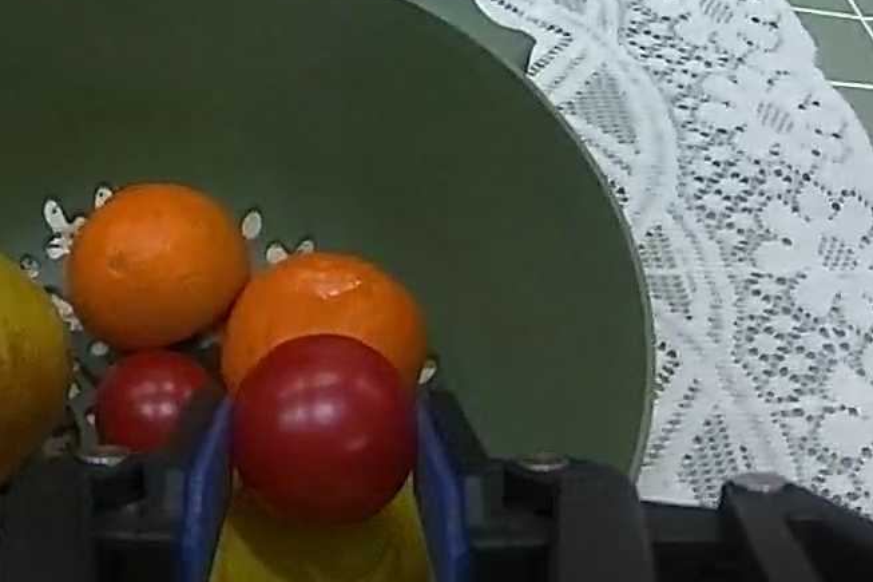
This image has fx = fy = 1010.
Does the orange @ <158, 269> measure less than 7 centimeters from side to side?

Yes.

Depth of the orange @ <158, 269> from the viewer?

Approximately 22.3 centimeters.

